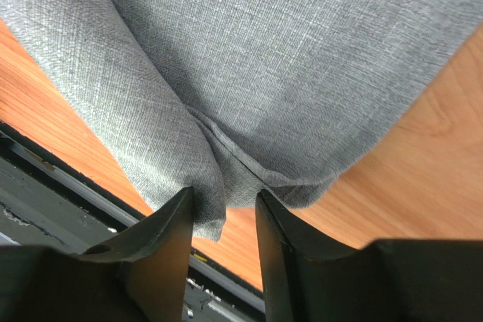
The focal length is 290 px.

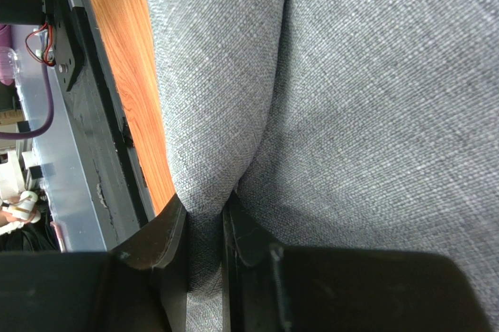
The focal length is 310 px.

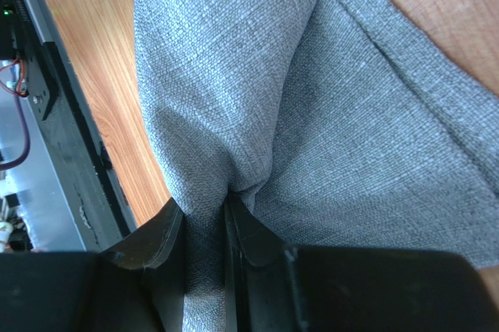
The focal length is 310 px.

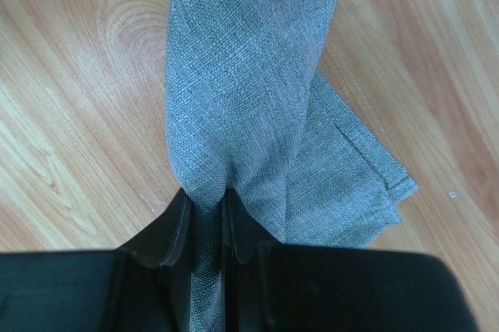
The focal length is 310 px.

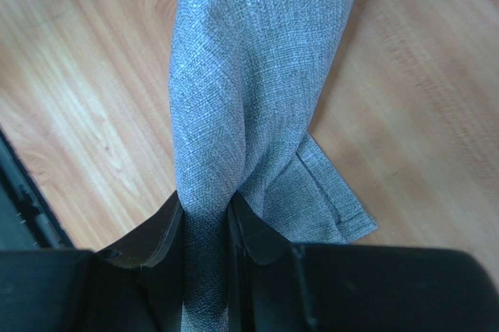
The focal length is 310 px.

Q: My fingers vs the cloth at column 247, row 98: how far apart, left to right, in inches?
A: right by 0.6 inches
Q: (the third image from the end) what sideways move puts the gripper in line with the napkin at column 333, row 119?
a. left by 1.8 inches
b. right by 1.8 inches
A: b
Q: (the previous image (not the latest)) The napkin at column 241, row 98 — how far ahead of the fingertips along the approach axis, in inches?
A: 0.5 inches
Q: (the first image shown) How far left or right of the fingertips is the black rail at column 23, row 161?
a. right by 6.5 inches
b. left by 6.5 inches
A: b
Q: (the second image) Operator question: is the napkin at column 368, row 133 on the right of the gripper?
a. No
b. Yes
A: b
